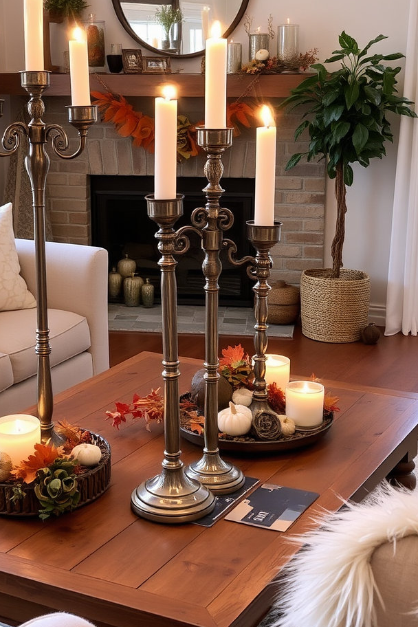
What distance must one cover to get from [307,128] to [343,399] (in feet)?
8.00

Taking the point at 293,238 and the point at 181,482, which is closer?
the point at 181,482

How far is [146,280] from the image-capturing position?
17.5 feet

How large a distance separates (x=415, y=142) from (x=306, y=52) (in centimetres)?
74

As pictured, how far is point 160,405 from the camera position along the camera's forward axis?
220 centimetres

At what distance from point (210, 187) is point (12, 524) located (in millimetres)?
770

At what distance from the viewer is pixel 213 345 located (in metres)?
1.68

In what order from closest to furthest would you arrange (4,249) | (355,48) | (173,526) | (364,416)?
(173,526) → (364,416) → (4,249) → (355,48)

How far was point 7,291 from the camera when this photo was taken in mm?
3318

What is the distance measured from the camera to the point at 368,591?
3.06 feet

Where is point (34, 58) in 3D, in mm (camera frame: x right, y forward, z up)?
(-339, 1713, 496)

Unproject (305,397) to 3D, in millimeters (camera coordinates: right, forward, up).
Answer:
(223, 2126, -192)

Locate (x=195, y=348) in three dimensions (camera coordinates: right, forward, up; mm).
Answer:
(-67, 4444, -172)

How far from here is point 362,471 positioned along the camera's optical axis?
2.02 metres

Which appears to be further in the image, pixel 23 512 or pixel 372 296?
pixel 372 296

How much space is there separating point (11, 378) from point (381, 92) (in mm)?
2314

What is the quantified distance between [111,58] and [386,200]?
165cm

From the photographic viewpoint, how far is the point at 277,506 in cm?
183

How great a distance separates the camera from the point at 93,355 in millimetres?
3457

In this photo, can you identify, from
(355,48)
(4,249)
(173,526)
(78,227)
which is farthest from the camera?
(78,227)

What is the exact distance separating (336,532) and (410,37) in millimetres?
3794

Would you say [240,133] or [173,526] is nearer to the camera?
[173,526]

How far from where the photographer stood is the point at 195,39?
481 cm
